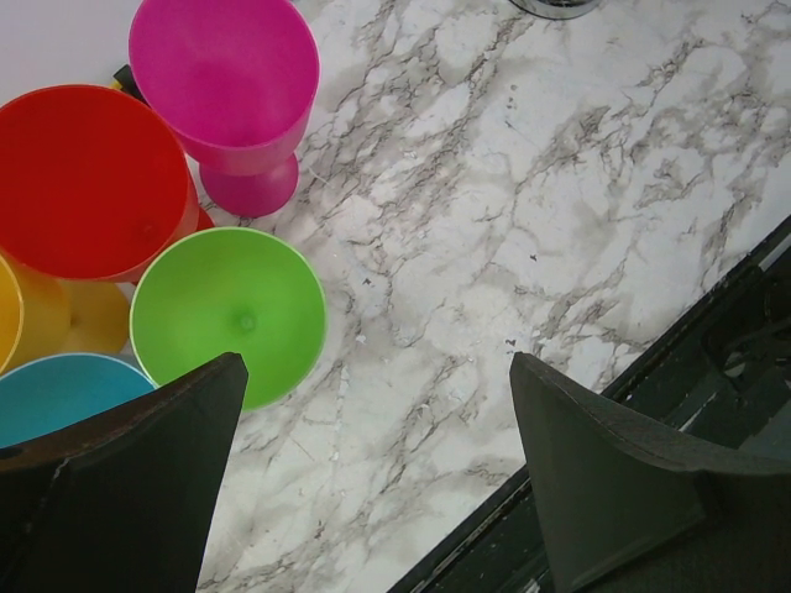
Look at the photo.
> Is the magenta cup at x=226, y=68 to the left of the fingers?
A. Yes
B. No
A
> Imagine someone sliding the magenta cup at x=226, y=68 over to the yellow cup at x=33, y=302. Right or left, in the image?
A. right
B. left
B
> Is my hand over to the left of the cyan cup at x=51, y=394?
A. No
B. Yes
A
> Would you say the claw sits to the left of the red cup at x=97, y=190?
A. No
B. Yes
A
